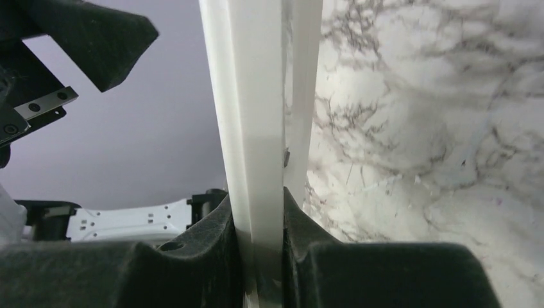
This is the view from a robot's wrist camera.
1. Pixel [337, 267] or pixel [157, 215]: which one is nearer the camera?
pixel [337, 267]
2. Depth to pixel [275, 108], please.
2.8 in
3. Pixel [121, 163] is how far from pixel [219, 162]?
9.6 in
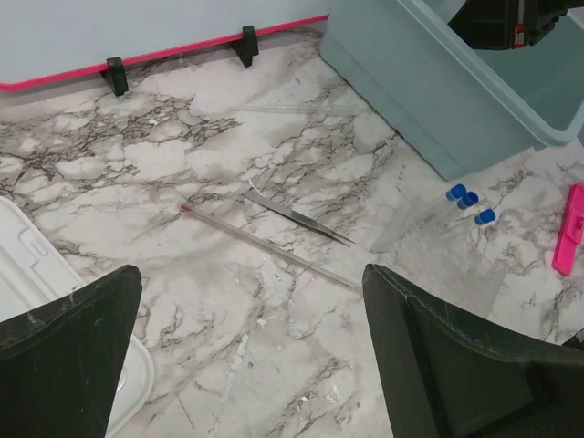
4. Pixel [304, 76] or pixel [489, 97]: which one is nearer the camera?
pixel [489, 97]
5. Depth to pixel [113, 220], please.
13.4 in
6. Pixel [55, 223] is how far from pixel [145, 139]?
4.5 in
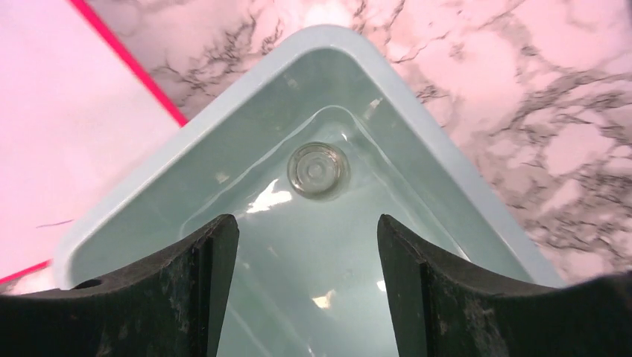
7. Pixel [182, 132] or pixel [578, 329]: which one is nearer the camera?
pixel [578, 329]
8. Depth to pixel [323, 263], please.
11.9 in
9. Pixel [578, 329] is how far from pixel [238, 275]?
11.8 in
